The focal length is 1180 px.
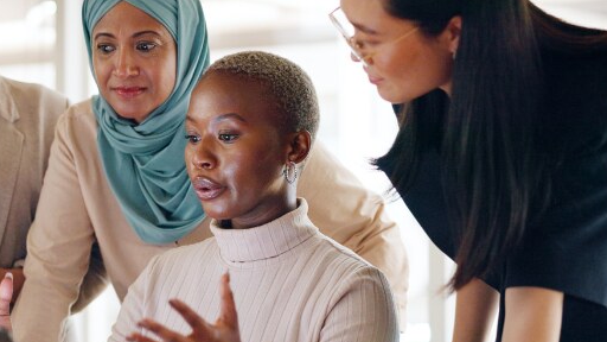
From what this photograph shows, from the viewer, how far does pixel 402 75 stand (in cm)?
153

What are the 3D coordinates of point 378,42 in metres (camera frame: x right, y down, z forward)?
(0.10, -0.16, 1.52)

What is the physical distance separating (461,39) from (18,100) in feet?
4.59

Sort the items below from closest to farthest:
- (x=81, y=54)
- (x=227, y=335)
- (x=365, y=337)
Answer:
(x=227, y=335) < (x=365, y=337) < (x=81, y=54)

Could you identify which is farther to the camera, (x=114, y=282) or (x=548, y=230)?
(x=114, y=282)

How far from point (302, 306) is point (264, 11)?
87.1 inches

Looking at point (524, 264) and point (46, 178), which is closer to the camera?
point (524, 264)

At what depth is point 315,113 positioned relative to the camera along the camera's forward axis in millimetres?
1887

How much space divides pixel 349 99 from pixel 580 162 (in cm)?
230

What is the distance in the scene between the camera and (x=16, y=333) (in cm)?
225

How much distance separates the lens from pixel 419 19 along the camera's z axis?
149 centimetres

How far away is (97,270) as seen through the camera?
2.51m

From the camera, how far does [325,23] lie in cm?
374

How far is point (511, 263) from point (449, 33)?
0.98 ft

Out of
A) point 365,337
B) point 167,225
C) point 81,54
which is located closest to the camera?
point 365,337

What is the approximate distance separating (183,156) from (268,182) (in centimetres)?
52

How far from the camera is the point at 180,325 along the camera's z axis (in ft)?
5.99

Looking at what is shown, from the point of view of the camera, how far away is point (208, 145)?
5.94 ft

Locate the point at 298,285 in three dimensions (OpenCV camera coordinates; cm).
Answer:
(-1, 17, 176)

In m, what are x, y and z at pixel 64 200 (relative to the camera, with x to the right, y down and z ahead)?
(-0.48, 0.06, 2.33)

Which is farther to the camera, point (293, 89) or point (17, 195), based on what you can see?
point (17, 195)

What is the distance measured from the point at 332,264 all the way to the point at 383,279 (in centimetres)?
8

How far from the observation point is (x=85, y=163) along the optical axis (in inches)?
92.2
